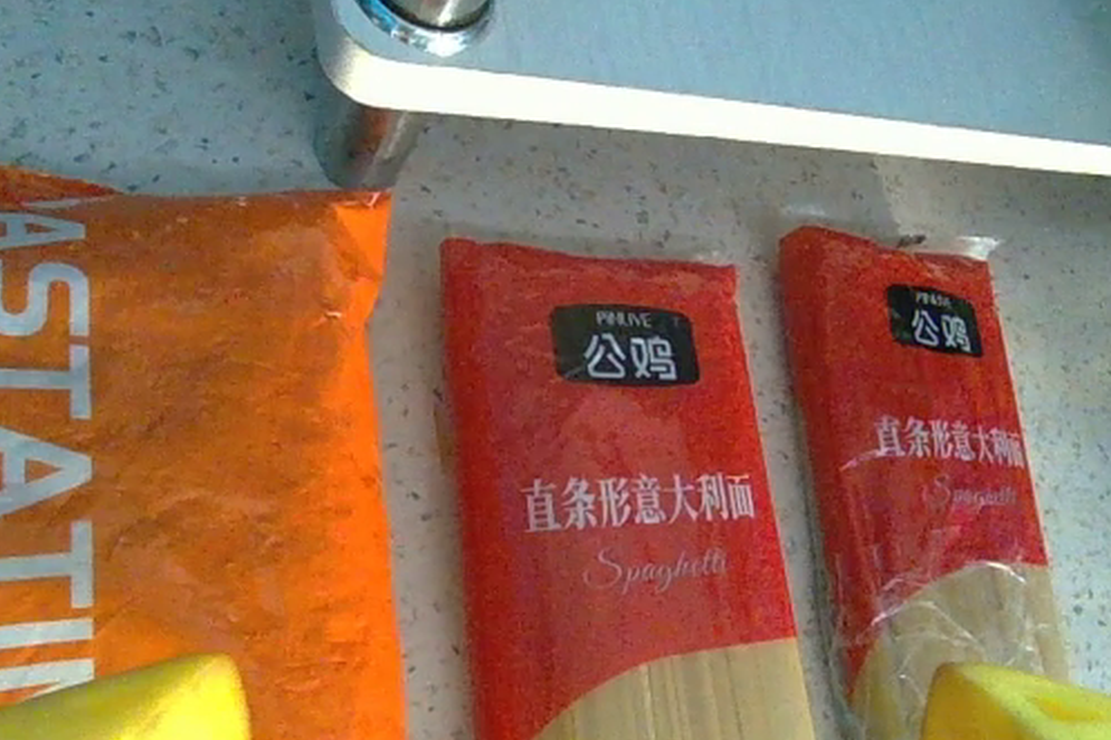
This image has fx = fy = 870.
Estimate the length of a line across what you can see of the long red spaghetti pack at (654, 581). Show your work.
Real size ≈ 7.9 cm
Endpoints: (467, 596), (783, 571)
Apparent size = √((783 − 467)² + (596 − 571)²) = 317 px
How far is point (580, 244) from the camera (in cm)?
25.6
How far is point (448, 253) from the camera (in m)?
0.216
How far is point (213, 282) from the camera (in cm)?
16.1
